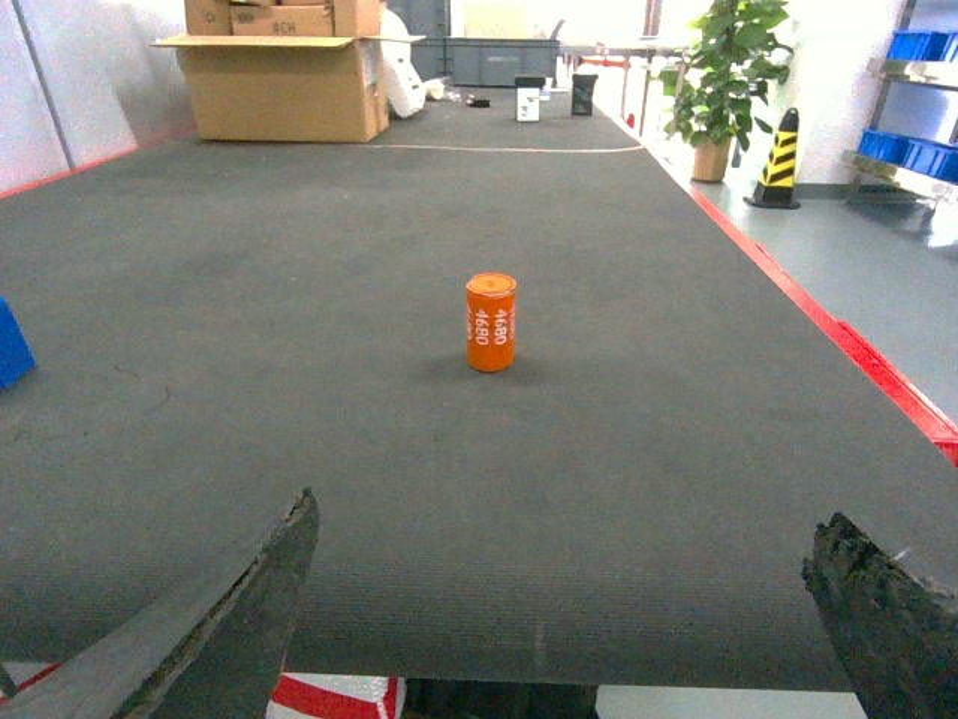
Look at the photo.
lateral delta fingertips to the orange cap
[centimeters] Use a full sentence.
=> Lining my fingers up with the orange cap takes a sideways move of 0.9 centimetres left.
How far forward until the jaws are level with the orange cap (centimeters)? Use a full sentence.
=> The remaining forward travel before the fingers are even with the orange cap is 40.3 centimetres.
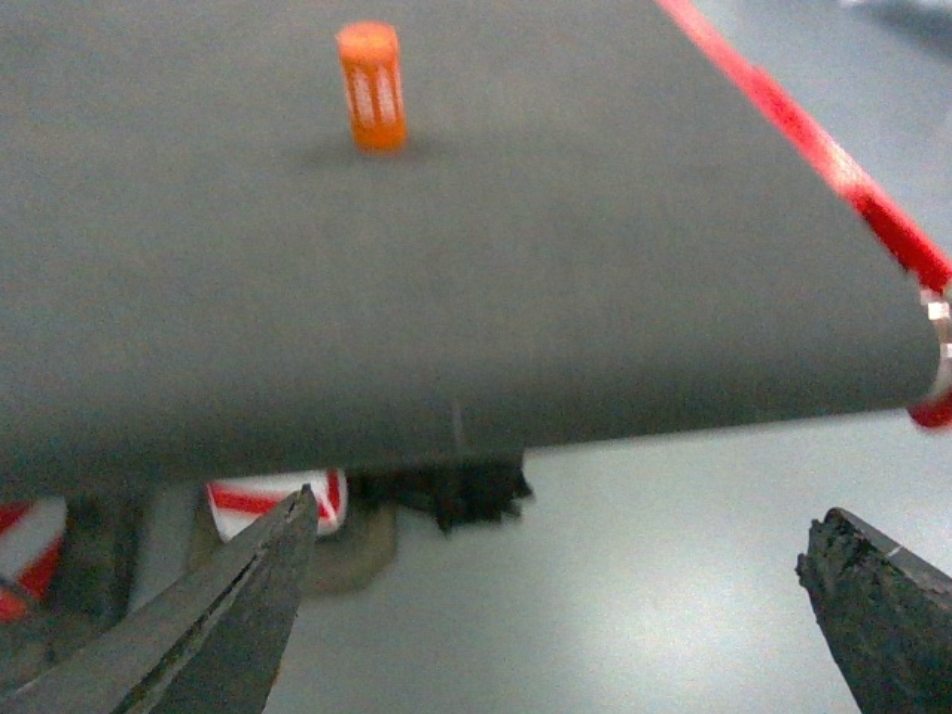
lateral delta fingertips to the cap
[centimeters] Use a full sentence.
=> Lining my fingers up with the cap takes a sideways move of 9.8 centimetres left.
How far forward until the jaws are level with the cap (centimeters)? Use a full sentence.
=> The remaining forward travel before the fingers are even with the cap is 41.7 centimetres.
